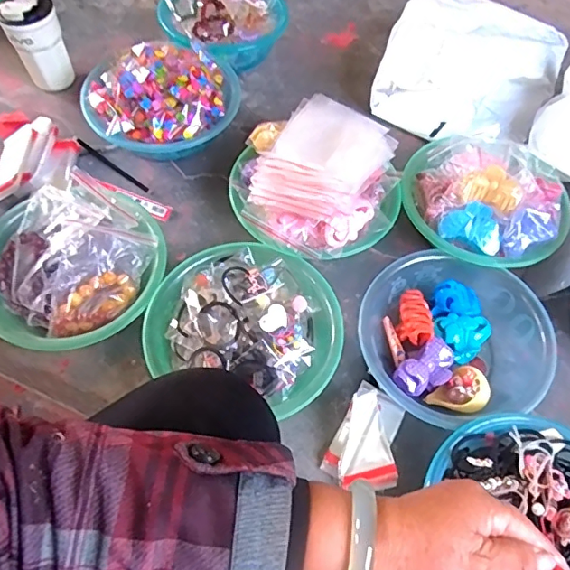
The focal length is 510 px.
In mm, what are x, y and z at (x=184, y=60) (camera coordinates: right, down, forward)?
(-155, -349, 811)

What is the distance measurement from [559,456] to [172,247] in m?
0.577

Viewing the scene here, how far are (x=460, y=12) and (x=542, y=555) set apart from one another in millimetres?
886

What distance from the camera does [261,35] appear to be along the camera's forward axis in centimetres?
89.1

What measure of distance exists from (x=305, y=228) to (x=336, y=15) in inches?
23.54

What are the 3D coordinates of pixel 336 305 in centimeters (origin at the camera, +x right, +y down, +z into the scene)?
(6.6, 2.7, 64.9)

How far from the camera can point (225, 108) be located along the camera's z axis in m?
0.810

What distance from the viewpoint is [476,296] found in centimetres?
68.6

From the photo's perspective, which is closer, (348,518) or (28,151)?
(348,518)

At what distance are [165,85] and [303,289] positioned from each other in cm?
38.6

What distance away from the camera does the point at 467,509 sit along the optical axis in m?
0.286

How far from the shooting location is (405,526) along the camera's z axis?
0.278 metres

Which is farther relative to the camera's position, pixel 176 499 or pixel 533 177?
pixel 533 177

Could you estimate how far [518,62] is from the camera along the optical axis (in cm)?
85.1

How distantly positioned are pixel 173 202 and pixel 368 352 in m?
0.392

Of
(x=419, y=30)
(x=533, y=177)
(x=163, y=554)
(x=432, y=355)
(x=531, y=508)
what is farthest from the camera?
(x=419, y=30)

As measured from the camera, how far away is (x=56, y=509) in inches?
10.24

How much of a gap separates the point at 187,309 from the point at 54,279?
0.566 feet

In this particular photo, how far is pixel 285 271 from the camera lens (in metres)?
0.664

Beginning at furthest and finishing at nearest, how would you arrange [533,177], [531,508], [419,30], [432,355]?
[419,30]
[533,177]
[432,355]
[531,508]

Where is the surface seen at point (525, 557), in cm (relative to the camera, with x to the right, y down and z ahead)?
(13.9, 15.7, 28.2)

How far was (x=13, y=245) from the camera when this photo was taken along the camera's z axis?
68.6 cm

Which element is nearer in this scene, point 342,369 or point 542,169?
point 342,369
